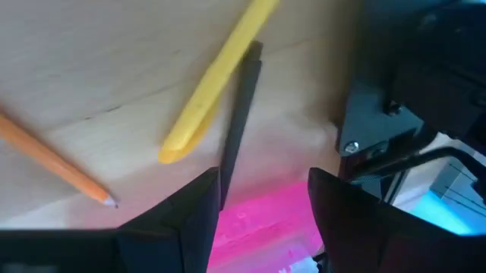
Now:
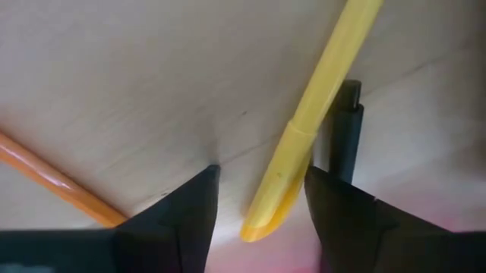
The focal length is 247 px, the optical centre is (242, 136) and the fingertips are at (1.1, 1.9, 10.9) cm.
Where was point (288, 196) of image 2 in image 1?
[199, 126]
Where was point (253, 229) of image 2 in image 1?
[171, 151]
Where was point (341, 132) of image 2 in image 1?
[245, 78]
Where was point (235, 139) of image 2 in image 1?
[163, 74]
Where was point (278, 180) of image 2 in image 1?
[196, 111]
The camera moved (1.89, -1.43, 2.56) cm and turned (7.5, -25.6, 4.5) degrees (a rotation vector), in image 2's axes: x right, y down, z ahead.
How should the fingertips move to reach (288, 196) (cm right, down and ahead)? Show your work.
Match in image 1: (199, 126)
Lens distortion: small
Without the rotation = (199, 126) rotated by (-7.5, 25.6, -4.5) degrees = (312, 158)
Parallax in y = 158 − 196 = -38 px
Pixels from centre = 158 − 136 = 22 px
Depth = (focal length × move down − pixels from centre × move ahead) / parallax = (247 × (-1.43) − 22 × 2.56) / (-38) = (-353.21 − 56.32) / (-38) = -409.53 / (-38) = 10.8 cm
Right of the camera = (x − centre x) × depth / focal length = (288 − 242) × 10.8 / 247 = 2.0 cm
Down from the camera = (y − centre y) × depth / focal length = (196 − 136) × 10.8 / 247 = 2.6 cm
From the fingertips = (right, down, depth) − fingertips = (2.0, 2.6, 10.8) − (1.1, 1.9, 10.9) = (0.9, 0.7, -0.1) cm
Between the fingers? yes
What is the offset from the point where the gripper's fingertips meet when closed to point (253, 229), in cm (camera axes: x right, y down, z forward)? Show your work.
Match in image 1: (171, 151)
Lens distortion: small
Without the rotation = (171, 151) rotated by (-7.5, 25.6, -4.5) degrees = (286, 185)
Parallax in y = 185 − 229 = -44 px
Pixels from centre = 185 − 136 = 49 px
Depth = (focal length × move down − pixels from centre × move ahead) / parallax = (247 × (-1.43) − 49 × 2.56) / (-44) = (-353.21 − 125.44) / (-44) = -478.65 / (-44) = 10.9 cm
Right of the camera = (x − centre x) × depth / focal length = (253 − 242) × 10.9 / 247 = 0.5 cm
Down from the camera = (y − centre y) × depth / focal length = (229 − 136) × 10.9 / 247 = 4.1 cm
From the fingertips = (right, down, depth) − fingertips = (0.5, 4.1, 10.9) − (1.1, 1.9, 10.9) = (-0.6, 2.2, 0.0) cm
Between the fingers? no
